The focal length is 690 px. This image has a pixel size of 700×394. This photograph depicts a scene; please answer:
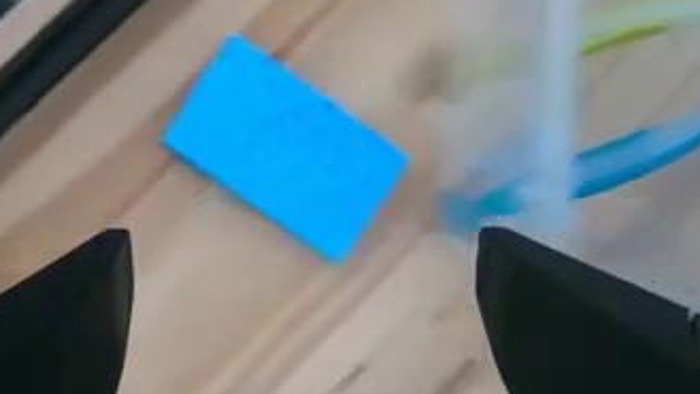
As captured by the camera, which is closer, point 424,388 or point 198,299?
point 198,299

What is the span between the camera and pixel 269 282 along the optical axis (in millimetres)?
338

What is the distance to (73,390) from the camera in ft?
0.255

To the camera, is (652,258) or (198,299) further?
(652,258)

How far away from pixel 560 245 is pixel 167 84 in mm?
198

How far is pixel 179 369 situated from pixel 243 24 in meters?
0.170

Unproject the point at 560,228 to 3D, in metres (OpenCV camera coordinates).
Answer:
(0.059, 0.009, 0.208)

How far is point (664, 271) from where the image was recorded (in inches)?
15.21

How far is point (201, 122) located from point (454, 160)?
0.129 metres

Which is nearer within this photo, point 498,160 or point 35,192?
point 35,192

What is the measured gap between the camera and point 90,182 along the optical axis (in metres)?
0.315

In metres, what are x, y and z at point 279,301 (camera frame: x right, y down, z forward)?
(-0.035, 0.050, 0.339)

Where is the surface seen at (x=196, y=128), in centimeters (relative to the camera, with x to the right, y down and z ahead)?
(-7.2, -3.2, 31.3)

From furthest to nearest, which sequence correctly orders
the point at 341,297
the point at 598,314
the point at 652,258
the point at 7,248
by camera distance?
the point at 652,258
the point at 341,297
the point at 7,248
the point at 598,314

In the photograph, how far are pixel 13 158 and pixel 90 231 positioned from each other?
1.97 inches

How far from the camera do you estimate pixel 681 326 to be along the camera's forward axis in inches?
3.04

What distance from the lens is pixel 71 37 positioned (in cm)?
29.5

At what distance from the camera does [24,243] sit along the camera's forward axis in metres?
0.309

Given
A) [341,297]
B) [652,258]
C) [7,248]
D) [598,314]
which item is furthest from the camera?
[652,258]

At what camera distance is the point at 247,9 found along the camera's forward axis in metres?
0.330

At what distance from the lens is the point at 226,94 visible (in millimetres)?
316

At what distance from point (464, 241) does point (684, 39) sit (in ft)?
0.526
